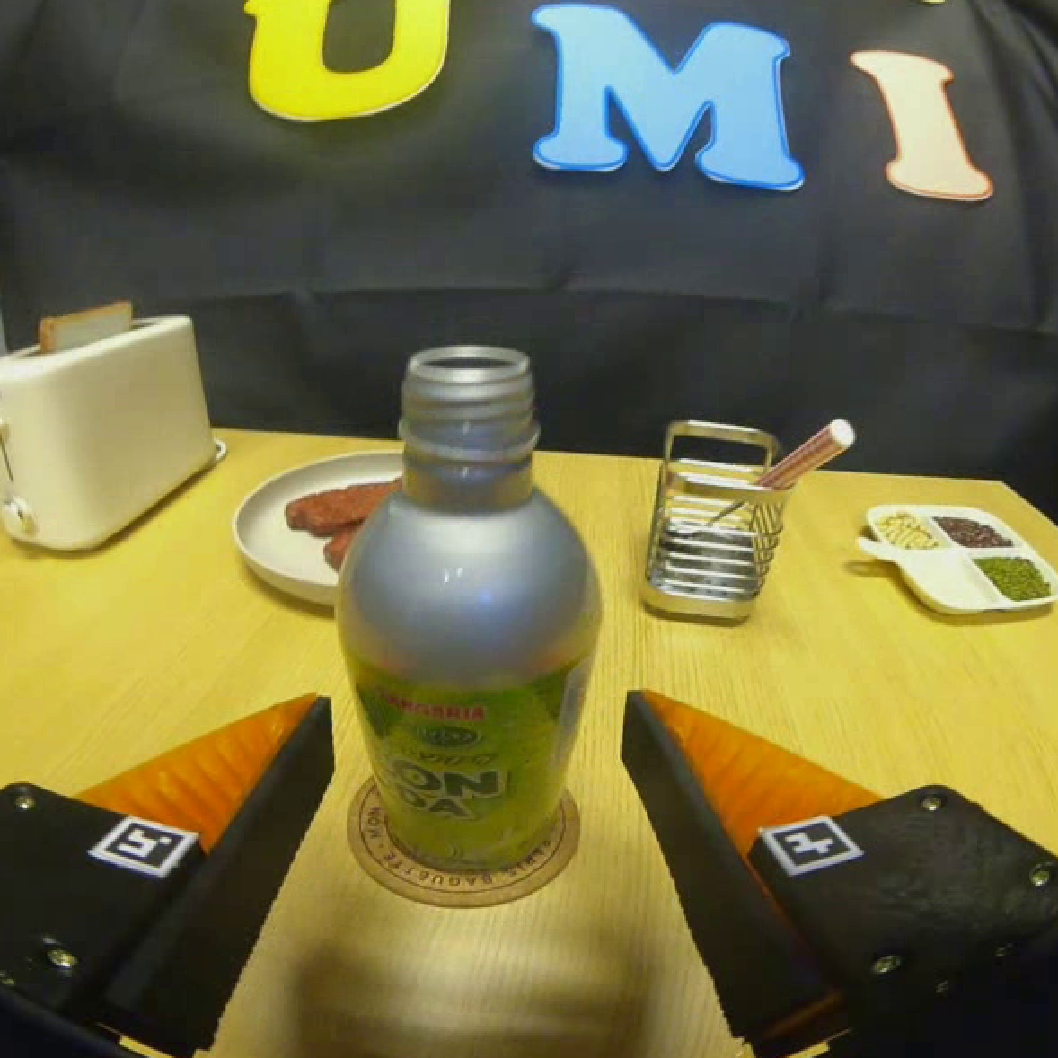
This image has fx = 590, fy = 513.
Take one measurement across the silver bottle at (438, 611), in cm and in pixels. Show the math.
Actual size ~ 5.4 cm
Edge pixels: (338, 611), (600, 611)
Size in the image = 600 - 338 = 262 px
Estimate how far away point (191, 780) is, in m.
0.09
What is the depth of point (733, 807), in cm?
8.7
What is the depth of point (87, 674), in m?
0.26
